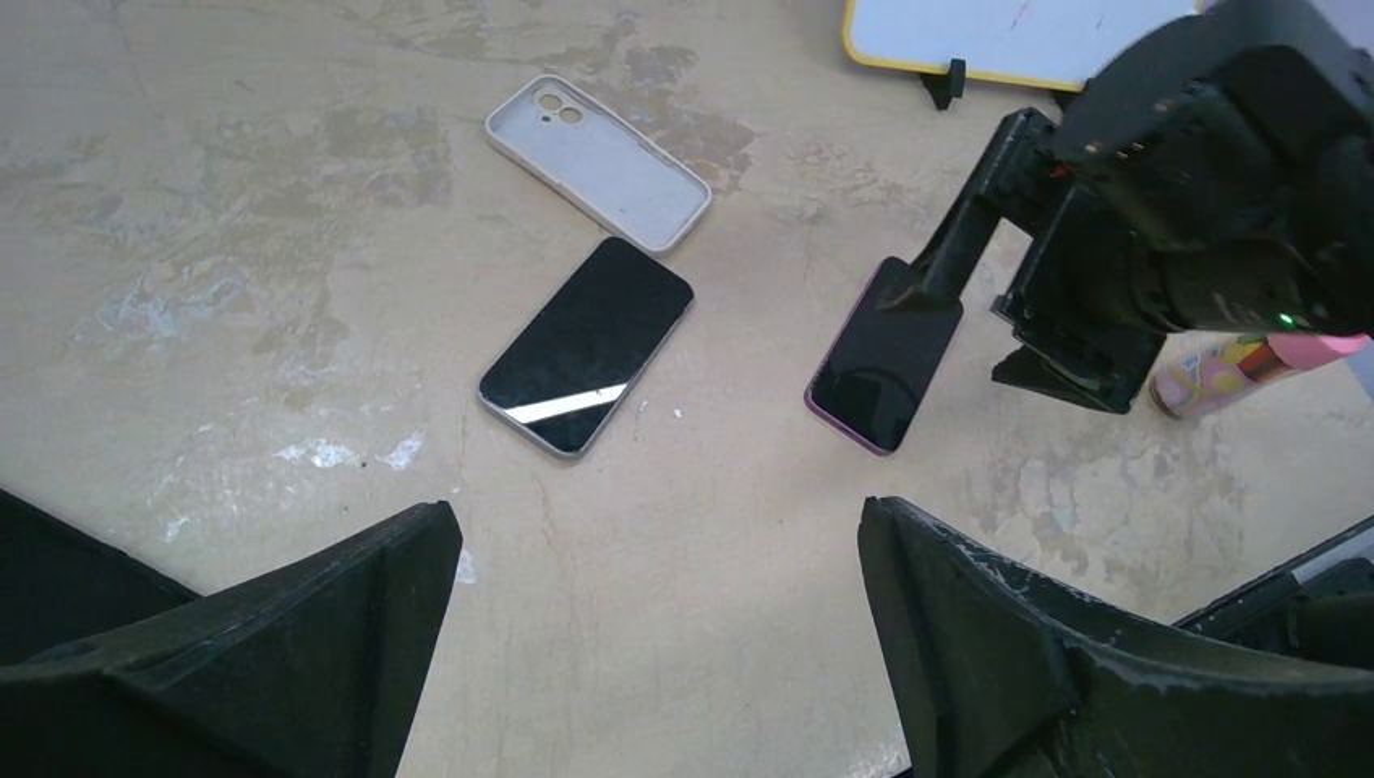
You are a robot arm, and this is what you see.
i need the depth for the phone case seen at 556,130 About 48.0 cm.
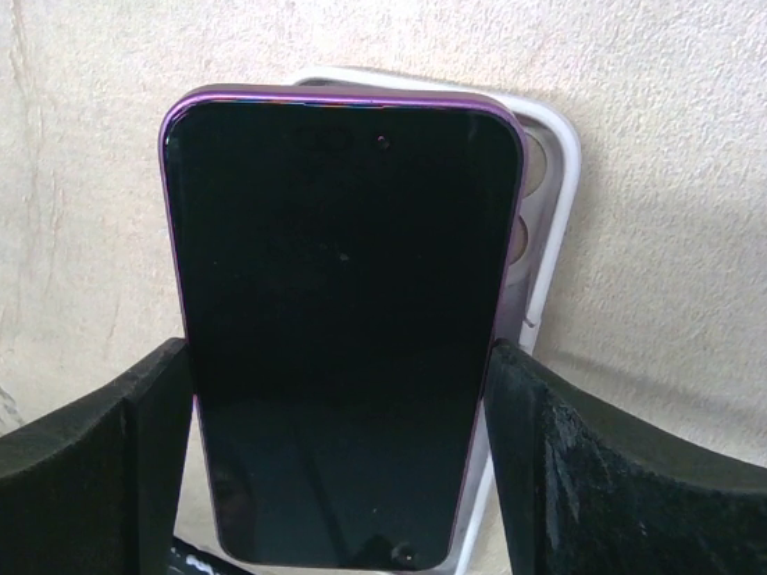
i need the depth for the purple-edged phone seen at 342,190 About 11.8 cm.
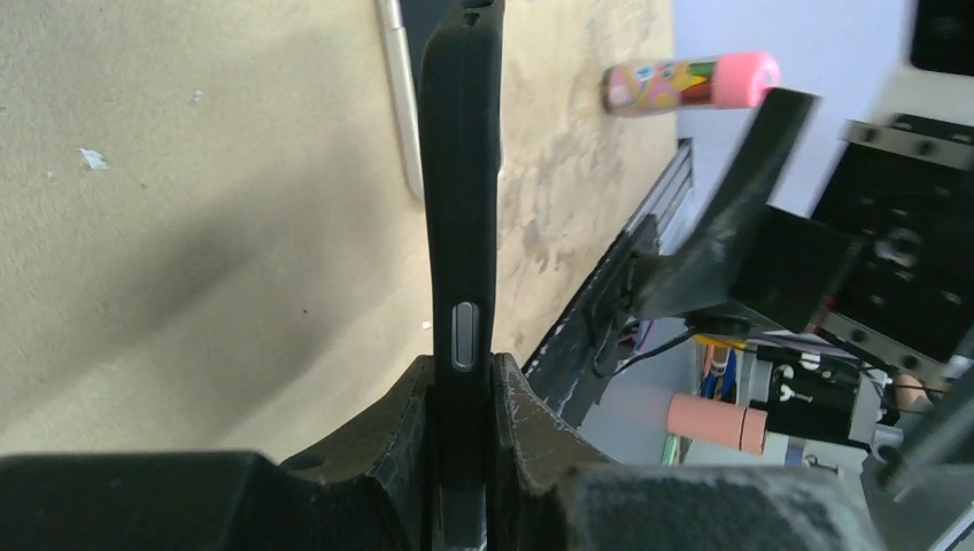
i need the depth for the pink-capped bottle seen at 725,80 About 38.1 cm.
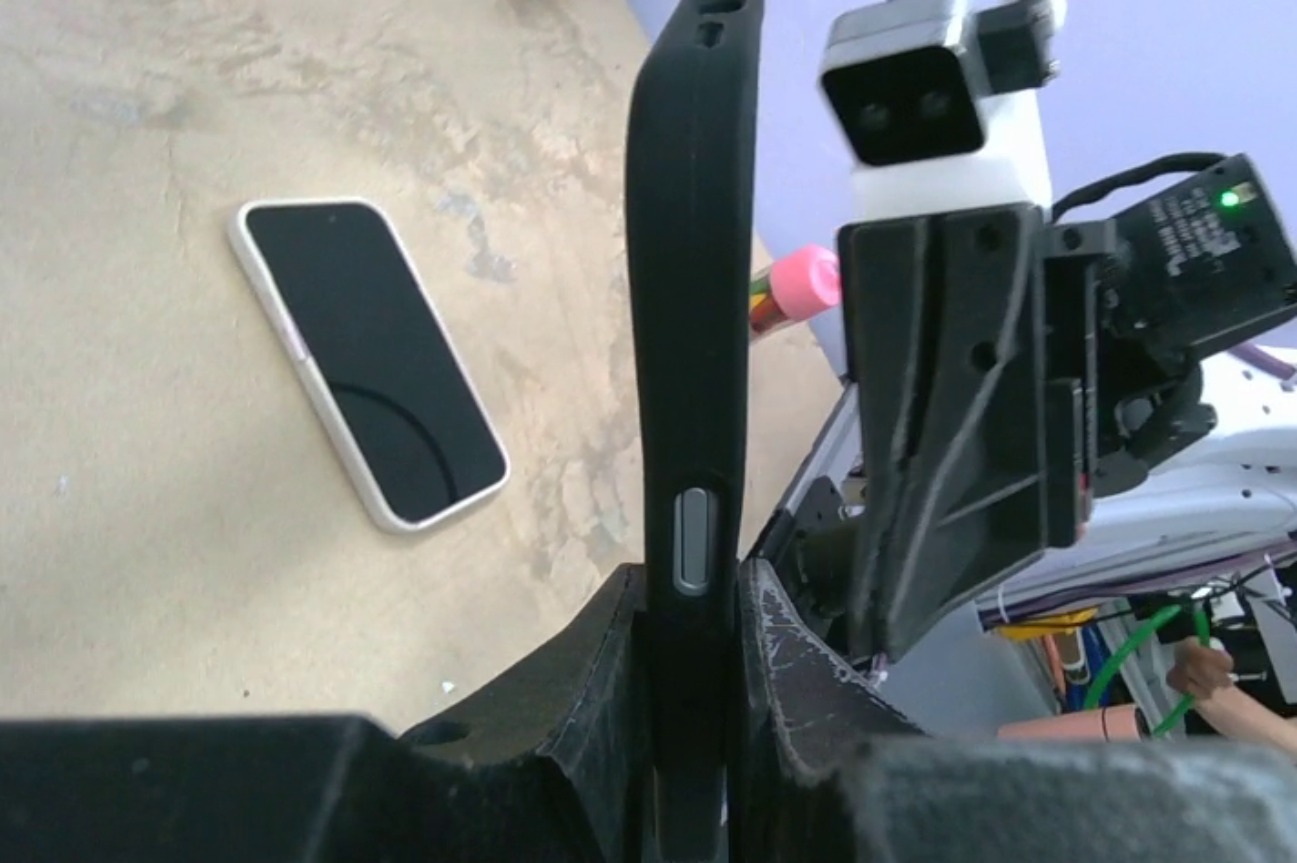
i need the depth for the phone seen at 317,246 About 33.5 cm.
